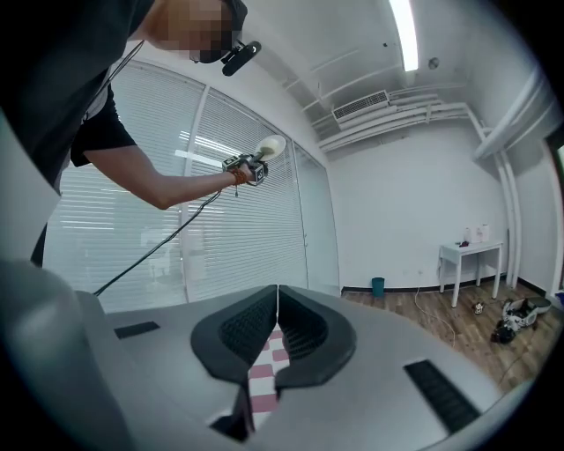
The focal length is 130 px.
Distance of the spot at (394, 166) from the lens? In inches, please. 70.2 inches
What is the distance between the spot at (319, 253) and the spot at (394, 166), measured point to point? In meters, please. 2.001 meters
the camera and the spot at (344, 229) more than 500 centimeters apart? No
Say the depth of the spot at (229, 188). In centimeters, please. 82.6 centimeters
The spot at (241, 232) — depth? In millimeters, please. 846 millimeters
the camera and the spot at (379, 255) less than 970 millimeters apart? No
